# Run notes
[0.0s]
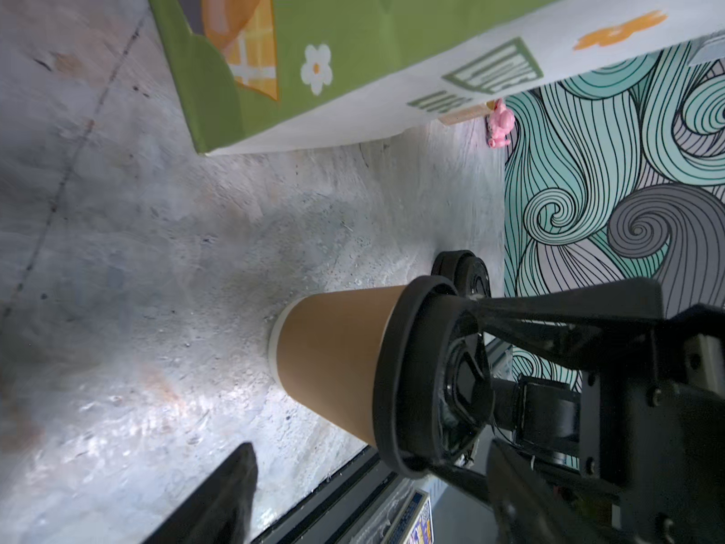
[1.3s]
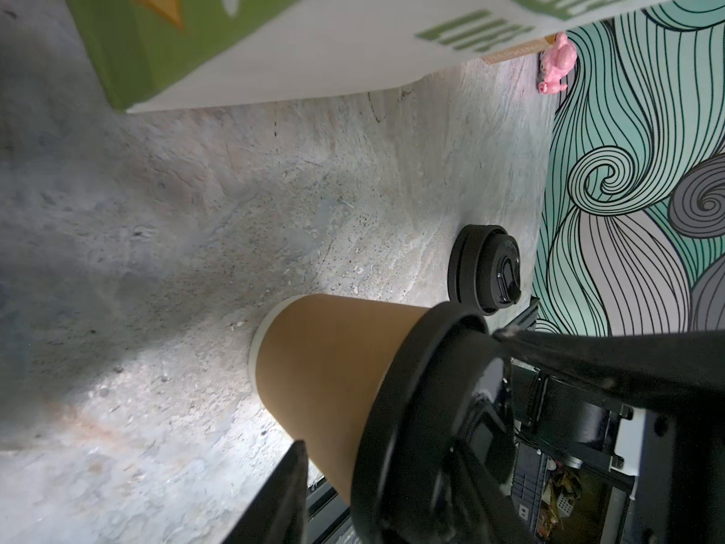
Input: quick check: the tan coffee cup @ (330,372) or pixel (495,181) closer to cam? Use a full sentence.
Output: Of the tan coffee cup @ (330,372) and pixel (495,181), the lower depth value goes to the tan coffee cup @ (330,372).
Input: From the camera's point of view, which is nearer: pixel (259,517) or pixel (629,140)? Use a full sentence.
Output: Out of pixel (259,517) and pixel (629,140), closest to the camera is pixel (259,517).
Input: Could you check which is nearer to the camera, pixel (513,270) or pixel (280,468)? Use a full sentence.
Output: Comparing pixel (513,270) and pixel (280,468), the smaller distance from the camera belongs to pixel (280,468).
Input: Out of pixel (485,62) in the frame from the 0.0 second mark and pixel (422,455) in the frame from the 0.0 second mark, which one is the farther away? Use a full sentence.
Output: Looking at pixel (485,62) in the frame from the 0.0 second mark and pixel (422,455) in the frame from the 0.0 second mark, the one further back is pixel (422,455) in the frame from the 0.0 second mark.
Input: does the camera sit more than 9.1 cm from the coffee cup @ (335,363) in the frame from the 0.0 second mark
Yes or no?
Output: yes
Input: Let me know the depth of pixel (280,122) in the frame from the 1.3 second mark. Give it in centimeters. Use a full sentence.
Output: The camera is separated from pixel (280,122) in the frame from the 1.3 second mark by 15.2 cm.
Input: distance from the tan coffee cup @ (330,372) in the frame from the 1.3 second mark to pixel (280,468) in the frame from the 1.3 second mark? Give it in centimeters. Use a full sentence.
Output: Measured in 3D, the distance from the tan coffee cup @ (330,372) in the frame from the 1.3 second mark to pixel (280,468) in the frame from the 1.3 second mark is 3.6 cm.
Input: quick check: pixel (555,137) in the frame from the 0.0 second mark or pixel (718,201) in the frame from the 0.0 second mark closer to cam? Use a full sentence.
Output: Depth-wise, of pixel (555,137) in the frame from the 0.0 second mark and pixel (718,201) in the frame from the 0.0 second mark, the nearer is pixel (718,201) in the frame from the 0.0 second mark.
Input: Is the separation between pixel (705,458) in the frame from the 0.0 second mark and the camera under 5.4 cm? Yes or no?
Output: no
